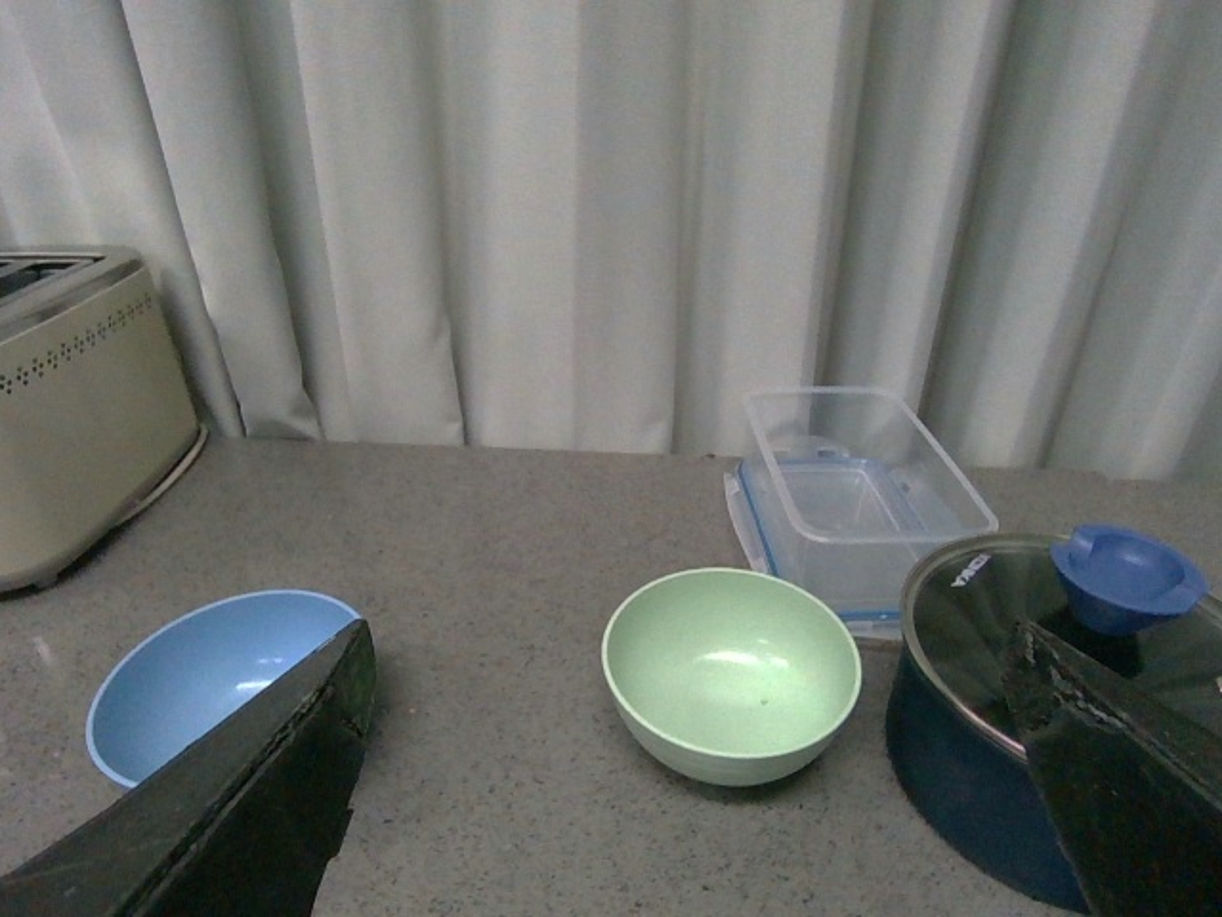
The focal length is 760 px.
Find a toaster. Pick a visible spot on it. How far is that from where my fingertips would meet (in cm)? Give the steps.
Where the fingertips would meet: at (671, 639), depth ≈ 10.0 cm
Toaster: at (100, 425), depth ≈ 55.4 cm
Forward = object depth - fingertip depth = 55.4 - 10.0 = 45.4 cm
Right of the fingertips ≈ -38.4 cm
Down from the fingertips ≈ -5.4 cm
Total distance = √(forward² + right² + down²) = √(45.4² + (-38.4)² + (-5.4)²) = 59.7 cm
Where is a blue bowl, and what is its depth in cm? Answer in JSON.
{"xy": [214, 658], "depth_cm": 42.4}
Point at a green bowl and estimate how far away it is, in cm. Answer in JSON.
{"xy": [732, 669], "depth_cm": 44.4}
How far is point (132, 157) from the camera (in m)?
0.57
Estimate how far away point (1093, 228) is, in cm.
57.0
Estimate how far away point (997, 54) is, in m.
0.52
